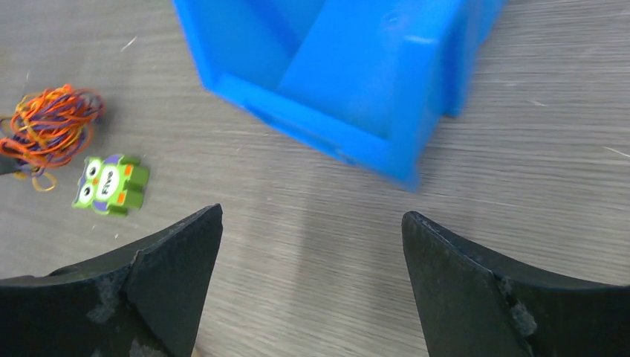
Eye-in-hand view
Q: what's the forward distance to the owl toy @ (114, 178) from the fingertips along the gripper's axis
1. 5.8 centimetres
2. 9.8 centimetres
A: 2.
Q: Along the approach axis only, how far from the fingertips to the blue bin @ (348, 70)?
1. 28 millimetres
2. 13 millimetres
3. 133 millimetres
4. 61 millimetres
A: 3.
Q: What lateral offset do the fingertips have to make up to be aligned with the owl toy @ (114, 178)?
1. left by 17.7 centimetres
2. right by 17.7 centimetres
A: 1.
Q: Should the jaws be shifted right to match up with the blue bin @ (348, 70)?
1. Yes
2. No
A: 1.
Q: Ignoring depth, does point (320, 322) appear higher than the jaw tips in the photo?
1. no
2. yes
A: 1.
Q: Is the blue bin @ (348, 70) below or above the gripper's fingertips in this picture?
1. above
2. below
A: 1.
